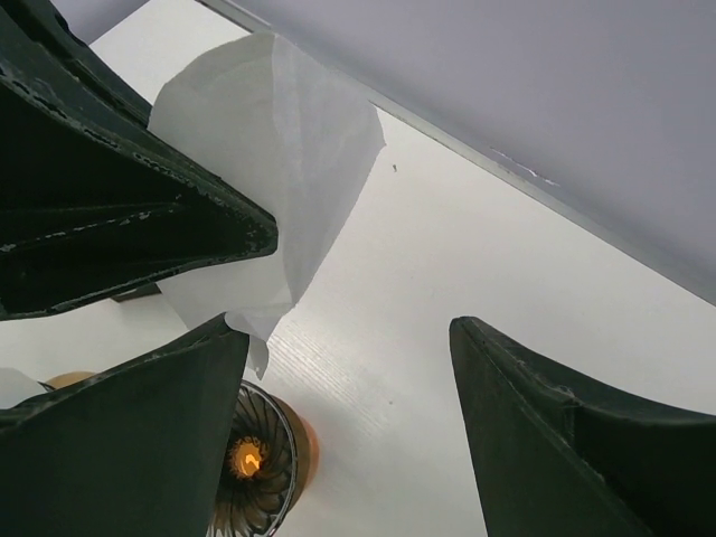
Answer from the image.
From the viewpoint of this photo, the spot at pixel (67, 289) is 12.2 cm away.
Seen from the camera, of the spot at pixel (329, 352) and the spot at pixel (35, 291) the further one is the spot at pixel (329, 352).
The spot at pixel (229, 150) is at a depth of 11.8 cm.
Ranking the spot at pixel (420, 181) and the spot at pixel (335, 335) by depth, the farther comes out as the spot at pixel (420, 181).
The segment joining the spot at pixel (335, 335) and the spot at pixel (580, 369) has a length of 27.6 cm.
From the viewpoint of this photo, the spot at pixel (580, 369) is 48.3 cm away.
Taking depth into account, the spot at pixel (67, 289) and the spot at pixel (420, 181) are 50.4 cm apart.
